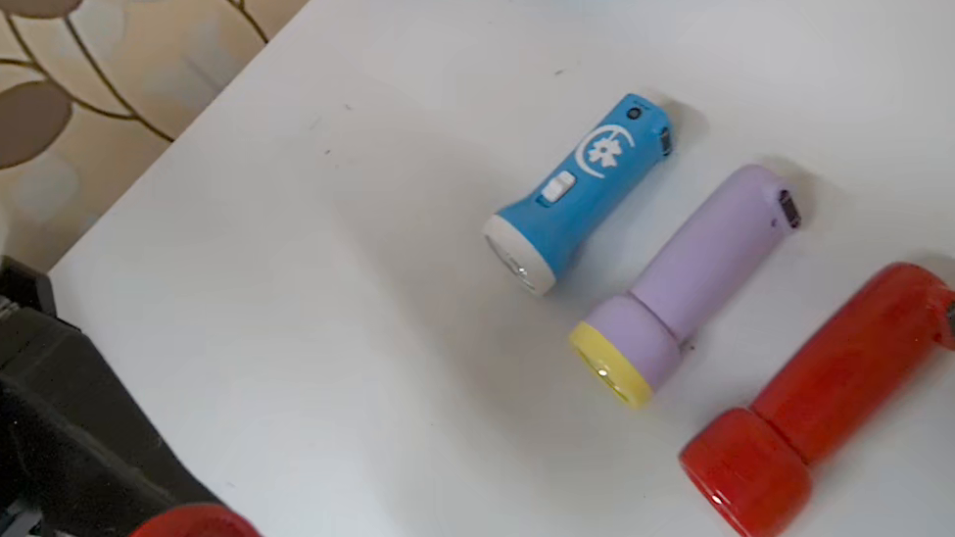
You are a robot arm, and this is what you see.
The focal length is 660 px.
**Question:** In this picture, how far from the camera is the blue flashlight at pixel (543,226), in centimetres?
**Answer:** The blue flashlight at pixel (543,226) sits about 34.2 centimetres away.

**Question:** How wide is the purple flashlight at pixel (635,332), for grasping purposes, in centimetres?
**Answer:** My estimate is 3.6 centimetres.

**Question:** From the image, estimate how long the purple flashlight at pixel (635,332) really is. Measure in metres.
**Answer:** It's about 0.121 metres long.

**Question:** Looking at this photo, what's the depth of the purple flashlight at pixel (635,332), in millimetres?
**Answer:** The camera is 293 millimetres from the purple flashlight at pixel (635,332).

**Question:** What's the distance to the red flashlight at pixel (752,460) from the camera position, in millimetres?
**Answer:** That's 250 millimetres.

